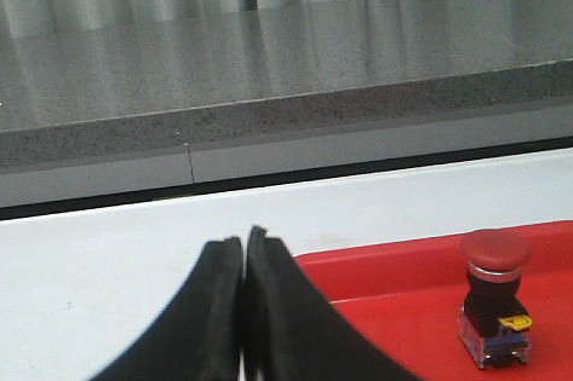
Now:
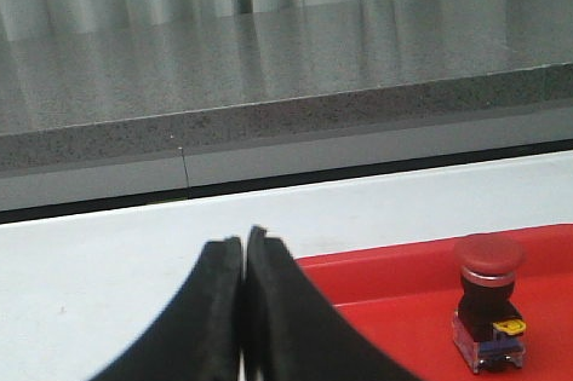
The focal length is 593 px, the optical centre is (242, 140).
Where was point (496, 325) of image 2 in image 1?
[502, 321]
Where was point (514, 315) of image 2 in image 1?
[520, 310]
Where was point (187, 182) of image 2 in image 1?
[192, 178]
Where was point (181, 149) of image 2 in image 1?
[186, 145]
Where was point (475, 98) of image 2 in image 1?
[481, 95]
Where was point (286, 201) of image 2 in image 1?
[291, 197]
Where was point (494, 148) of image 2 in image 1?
[500, 144]
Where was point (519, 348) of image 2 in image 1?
[525, 344]
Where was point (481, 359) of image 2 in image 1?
[487, 355]
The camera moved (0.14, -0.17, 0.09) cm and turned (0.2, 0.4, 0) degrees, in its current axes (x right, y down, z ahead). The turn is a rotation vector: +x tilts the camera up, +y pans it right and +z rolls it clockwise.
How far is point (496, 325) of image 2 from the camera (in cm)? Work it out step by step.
Same point in image 1: (502, 321)
Lens distortion: small
Without the rotation = (502, 321) rotated by (-0.2, -0.4, 0) degrees = (497, 323)
Shift in y = 323 - 325 = -2 px, too small to triangulate
Depth ≈ 34.3 cm
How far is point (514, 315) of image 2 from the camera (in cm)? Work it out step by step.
Same point in image 1: (520, 310)
Lens distortion: small
Without the rotation = (520, 310) rotated by (-0.2, -0.4, 0) degrees = (515, 312)
Shift in y = 312 - 315 = -3 px, too small to triangulate
Depth ≈ 34.5 cm
